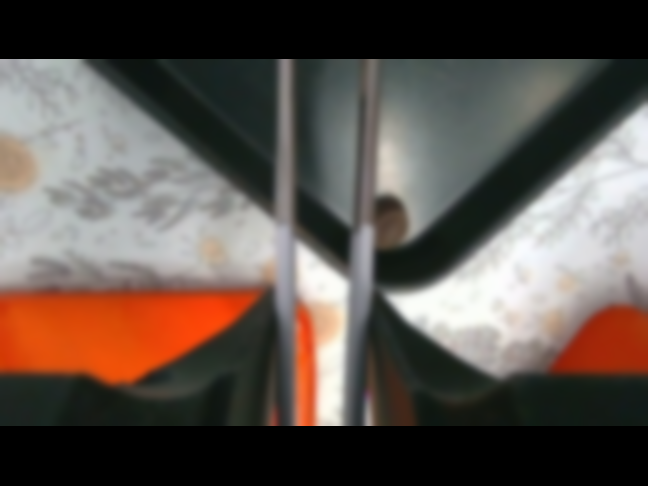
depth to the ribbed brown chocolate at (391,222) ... 209 mm
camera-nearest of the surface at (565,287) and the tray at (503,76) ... the tray at (503,76)
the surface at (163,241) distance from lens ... 224 mm
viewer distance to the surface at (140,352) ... 248 mm
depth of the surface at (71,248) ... 224 mm
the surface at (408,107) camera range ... 201 mm
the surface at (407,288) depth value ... 213 mm
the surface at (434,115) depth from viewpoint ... 203 mm
